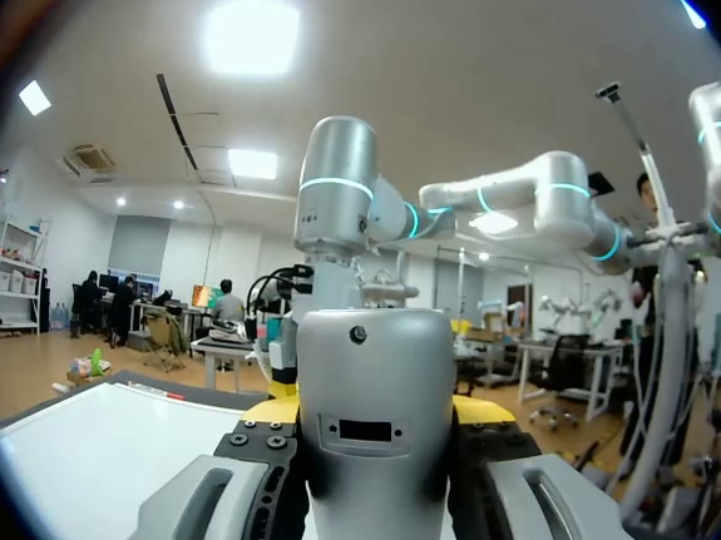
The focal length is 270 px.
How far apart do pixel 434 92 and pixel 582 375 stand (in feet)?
9.340

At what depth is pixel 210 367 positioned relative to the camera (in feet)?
3.824

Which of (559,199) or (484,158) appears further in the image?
(484,158)

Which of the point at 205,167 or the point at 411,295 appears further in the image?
the point at 205,167

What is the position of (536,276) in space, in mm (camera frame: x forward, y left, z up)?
(4552, -3547, -84)

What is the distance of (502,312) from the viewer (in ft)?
12.277

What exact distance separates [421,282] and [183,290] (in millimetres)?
4415

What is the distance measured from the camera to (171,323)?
8.752ft

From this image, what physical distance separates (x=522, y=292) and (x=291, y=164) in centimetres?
490.3

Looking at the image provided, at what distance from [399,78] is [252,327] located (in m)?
1.993

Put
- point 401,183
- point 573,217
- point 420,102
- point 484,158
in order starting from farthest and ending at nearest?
1. point 401,183
2. point 484,158
3. point 420,102
4. point 573,217

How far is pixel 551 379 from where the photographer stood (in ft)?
5.889

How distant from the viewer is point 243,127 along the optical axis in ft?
7.243

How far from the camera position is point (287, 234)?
4.812 meters

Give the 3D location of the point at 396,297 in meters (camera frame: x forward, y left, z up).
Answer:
(1.970, -0.272, -0.207)

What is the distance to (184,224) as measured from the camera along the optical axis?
434.3 cm

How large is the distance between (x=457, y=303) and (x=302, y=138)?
3.780 meters

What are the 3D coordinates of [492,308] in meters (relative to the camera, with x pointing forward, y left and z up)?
(4.357, -2.376, -0.690)

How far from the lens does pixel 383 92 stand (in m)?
1.745

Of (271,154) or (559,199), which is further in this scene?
(271,154)

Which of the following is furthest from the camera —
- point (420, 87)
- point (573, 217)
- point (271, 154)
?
point (271, 154)

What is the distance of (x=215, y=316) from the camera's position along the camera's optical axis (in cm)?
344.3

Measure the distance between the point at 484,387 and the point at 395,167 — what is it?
3.231 metres
